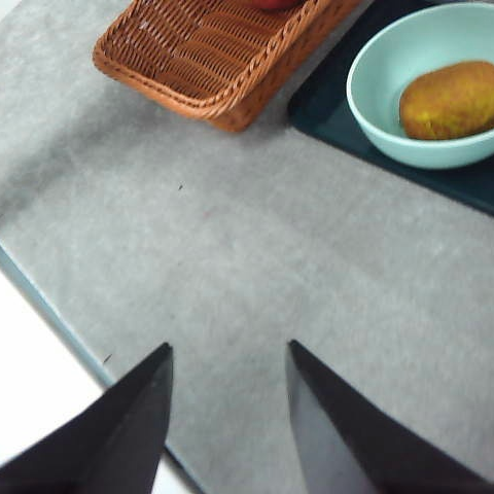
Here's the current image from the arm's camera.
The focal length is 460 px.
Prompt: Should the camera swing left or right to bring the teal bowl @ (432, 38) toward the centre of the view?
Response: right

Prompt: Which side edge of the image, right or left, would the teal bowl @ (432, 38) reach first if pushed sideways along the shortest route out?
Response: right

